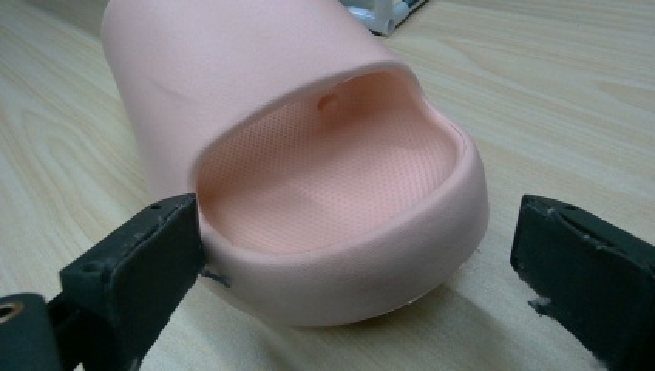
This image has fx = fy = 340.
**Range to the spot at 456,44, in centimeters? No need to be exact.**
20 centimeters

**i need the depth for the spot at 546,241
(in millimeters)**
74 millimeters

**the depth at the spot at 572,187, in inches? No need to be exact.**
5 inches

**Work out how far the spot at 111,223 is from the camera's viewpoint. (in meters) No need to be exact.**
0.15 meters

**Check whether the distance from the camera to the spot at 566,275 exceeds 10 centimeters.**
No

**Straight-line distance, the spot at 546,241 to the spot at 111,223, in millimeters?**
166 millimeters

